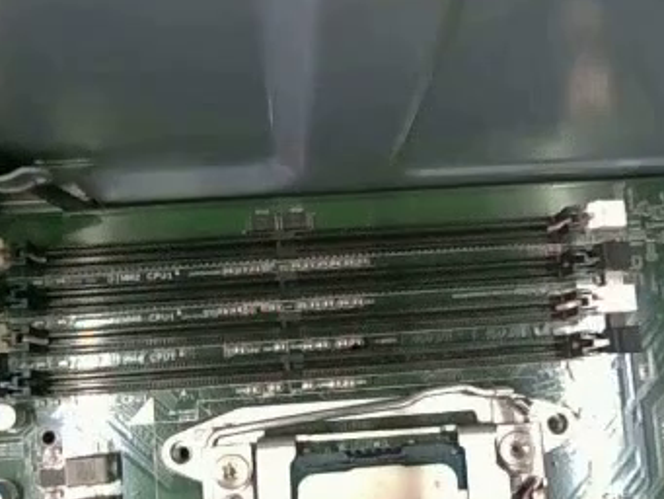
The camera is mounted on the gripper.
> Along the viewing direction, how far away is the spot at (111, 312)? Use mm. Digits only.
191
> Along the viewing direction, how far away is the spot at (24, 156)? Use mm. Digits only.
174
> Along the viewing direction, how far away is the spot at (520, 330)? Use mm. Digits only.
195
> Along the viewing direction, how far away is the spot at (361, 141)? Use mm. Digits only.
171
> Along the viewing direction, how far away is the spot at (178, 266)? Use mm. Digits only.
194
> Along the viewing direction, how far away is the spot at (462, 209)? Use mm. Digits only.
200
